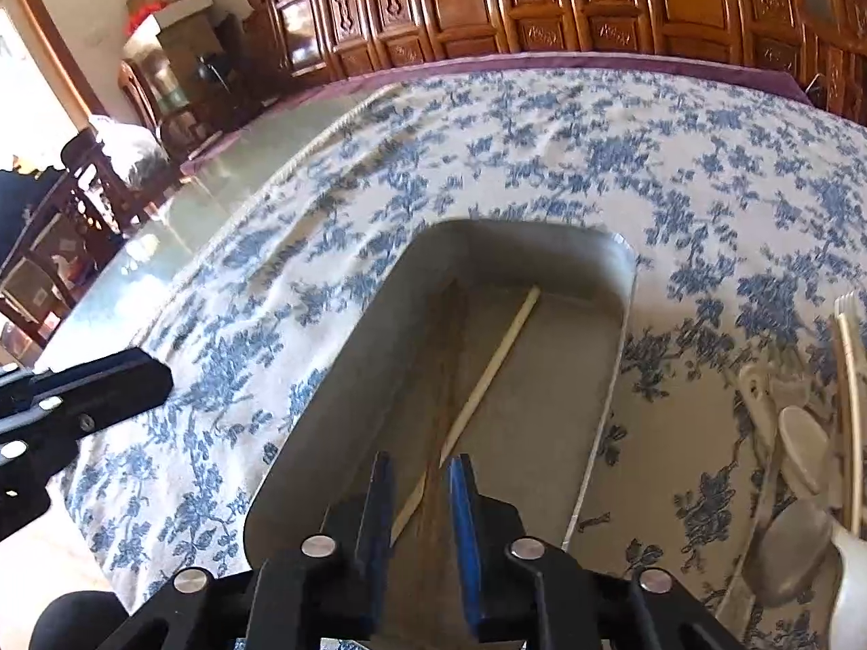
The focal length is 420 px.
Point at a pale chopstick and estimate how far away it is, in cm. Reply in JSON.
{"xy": [411, 505], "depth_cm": 19.7}
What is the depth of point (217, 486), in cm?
23.8
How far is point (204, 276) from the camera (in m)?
0.410
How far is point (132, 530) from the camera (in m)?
0.237
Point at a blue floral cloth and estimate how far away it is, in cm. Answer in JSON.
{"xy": [754, 205], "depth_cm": 23.7}
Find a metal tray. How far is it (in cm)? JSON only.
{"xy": [403, 374], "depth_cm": 24.1}
